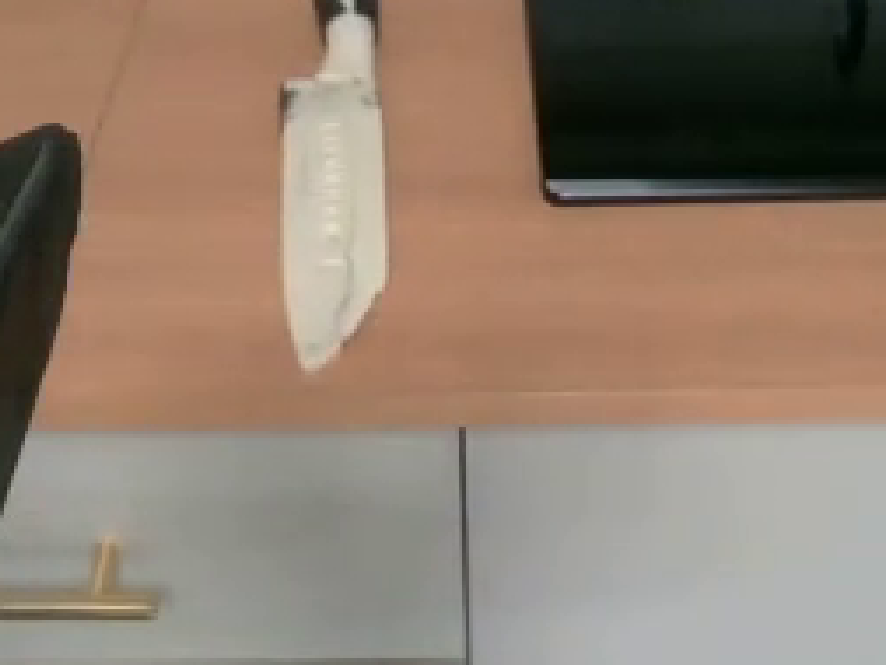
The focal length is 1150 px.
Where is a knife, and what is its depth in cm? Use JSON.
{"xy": [334, 194], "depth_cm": 43.6}
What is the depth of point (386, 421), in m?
0.393
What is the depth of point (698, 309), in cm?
40.1
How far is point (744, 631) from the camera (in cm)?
59.2
